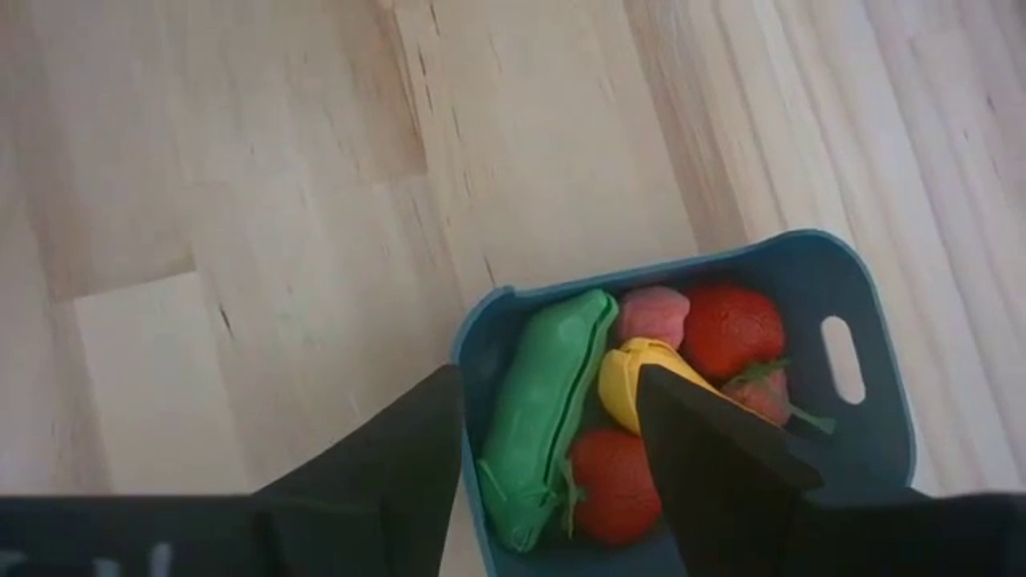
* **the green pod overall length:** 8.5 centimetres
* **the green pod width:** 2.9 centimetres
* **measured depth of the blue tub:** 19.3 centimetres
